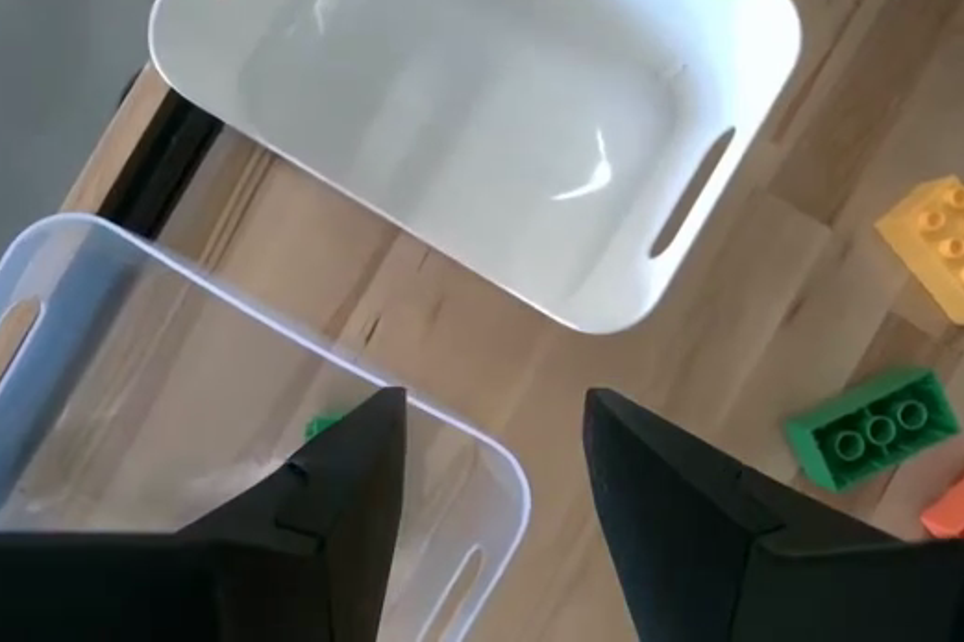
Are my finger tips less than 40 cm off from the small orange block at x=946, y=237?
Yes.
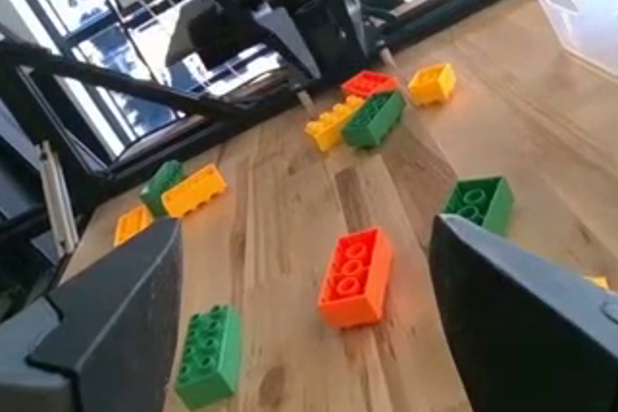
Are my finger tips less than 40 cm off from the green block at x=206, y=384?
Yes.
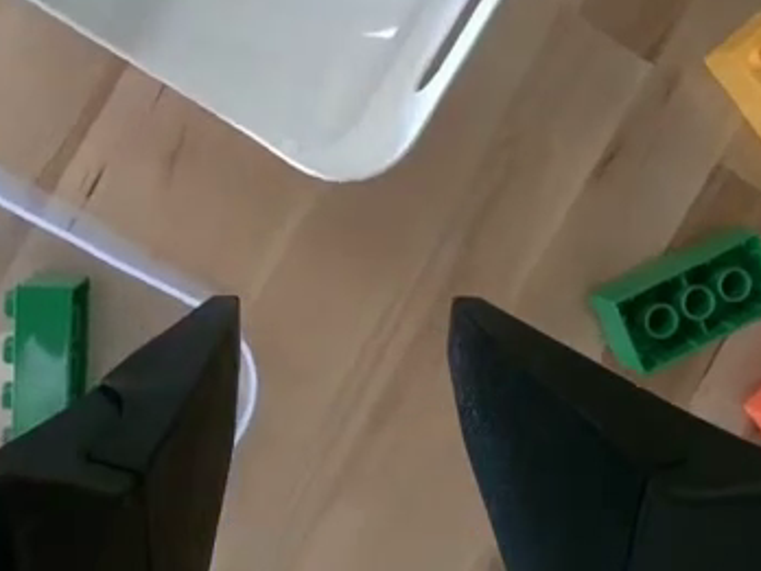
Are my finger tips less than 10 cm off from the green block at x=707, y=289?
No.
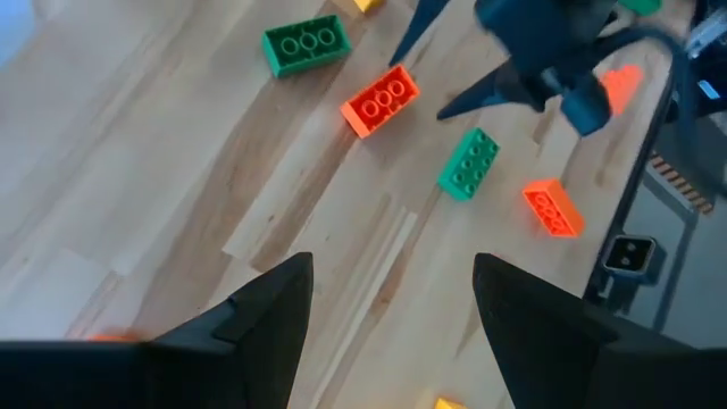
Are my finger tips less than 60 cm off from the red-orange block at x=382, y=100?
Yes.
